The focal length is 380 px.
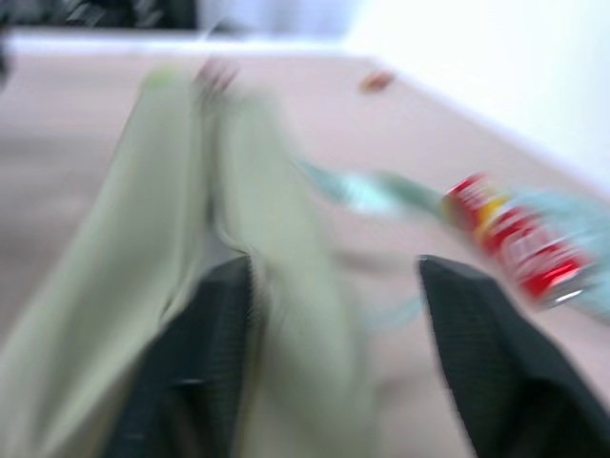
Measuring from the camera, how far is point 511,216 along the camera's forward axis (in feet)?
1.14

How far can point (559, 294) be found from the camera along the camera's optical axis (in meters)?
0.33

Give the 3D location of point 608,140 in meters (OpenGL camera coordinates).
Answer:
(0.411, 0.118, -0.496)

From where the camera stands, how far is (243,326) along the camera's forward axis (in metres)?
0.08

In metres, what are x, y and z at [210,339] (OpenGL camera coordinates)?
(-0.015, -0.018, -0.063)

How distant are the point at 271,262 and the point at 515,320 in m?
0.06

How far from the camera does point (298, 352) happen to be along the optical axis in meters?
0.09

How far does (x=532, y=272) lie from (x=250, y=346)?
0.32 m

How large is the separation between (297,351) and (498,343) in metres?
0.04

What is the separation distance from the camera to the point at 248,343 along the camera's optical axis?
80 millimetres

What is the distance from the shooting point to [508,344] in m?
0.06

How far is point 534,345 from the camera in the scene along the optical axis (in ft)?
0.21

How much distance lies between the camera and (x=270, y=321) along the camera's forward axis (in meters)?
0.09

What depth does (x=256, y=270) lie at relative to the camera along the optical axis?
89 mm

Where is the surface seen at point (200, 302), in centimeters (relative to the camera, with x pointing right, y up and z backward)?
(-1.8, -1.4, -7.0)
